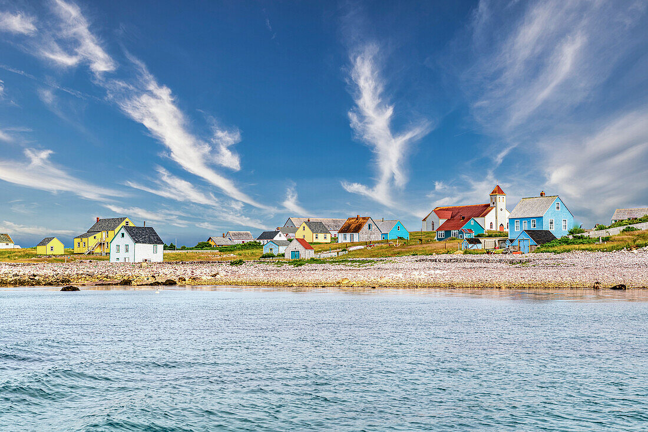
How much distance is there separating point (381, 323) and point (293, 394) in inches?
400

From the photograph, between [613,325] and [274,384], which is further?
[613,325]

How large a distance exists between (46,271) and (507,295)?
5664 cm

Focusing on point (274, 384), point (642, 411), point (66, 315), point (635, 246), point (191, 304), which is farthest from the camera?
point (635, 246)

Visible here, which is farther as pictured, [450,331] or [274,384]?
[450,331]

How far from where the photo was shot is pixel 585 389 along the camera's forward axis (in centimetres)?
1046

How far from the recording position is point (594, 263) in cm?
4309

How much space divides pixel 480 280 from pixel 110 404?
34.9 metres

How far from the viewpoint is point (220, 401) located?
394 inches

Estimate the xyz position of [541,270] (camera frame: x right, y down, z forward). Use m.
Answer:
(21.06, 5.32, 42.06)

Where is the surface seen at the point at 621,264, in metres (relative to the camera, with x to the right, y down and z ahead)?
(28.17, 4.58, 41.09)

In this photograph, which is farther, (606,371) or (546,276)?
(546,276)

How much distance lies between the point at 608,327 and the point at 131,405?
58.1ft

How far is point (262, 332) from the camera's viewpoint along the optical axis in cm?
1838

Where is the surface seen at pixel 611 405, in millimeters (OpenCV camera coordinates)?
(6257, 4120, 9445)

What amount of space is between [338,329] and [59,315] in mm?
16047

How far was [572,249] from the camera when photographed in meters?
53.9

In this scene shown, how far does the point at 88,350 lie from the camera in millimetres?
15195

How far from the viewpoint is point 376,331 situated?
59.7 feet

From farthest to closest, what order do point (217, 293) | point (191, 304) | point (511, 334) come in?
point (217, 293)
point (191, 304)
point (511, 334)

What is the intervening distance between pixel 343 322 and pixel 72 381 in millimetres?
11677

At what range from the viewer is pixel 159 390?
10797 millimetres

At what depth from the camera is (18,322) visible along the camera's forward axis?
21469 mm
